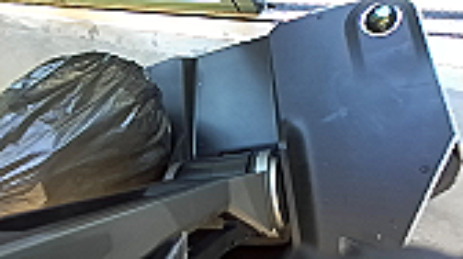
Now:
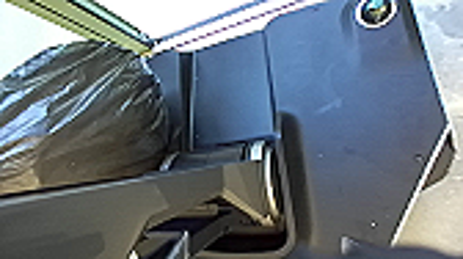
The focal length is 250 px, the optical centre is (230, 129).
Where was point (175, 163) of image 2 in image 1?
[180, 172]
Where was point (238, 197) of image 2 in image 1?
[243, 211]
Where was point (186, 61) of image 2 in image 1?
[189, 67]
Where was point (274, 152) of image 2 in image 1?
[279, 163]
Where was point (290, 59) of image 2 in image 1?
[295, 67]
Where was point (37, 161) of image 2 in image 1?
[44, 177]
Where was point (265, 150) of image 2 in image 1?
[271, 160]
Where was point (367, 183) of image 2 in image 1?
[374, 194]
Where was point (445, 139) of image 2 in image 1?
[452, 150]
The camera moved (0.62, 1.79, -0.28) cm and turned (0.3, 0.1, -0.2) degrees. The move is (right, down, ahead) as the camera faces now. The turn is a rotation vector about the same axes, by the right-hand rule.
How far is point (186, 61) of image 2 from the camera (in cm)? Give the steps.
Match in image 1: (189, 67)
Lens distortion: small
Corrected for the turn = (189, 67) rotated by (-0.3, -0.1, 0.2) degrees = (189, 68)
Parallax in y = 68 - 61 = 7 px, too small to triangulate
Depth by eye ~ 55.4 cm
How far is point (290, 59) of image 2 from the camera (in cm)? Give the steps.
Match in image 1: (295, 67)
Lens distortion: small
Corrected for the turn = (295, 67) rotated by (-0.3, -0.1, 0.2) degrees = (295, 69)
Parallax in y = 69 - 59 = 10 px
Pixels from centre = 69 - 129 = -60 px
Depth = (focal length * move down - pixels from centre * move ahead) / parallax = (250 * 1.79 - (-60) * (-0.28)) / 10 = (447.5 - 16.8) / 10 = 430.7 / 10 = 43.1 cm
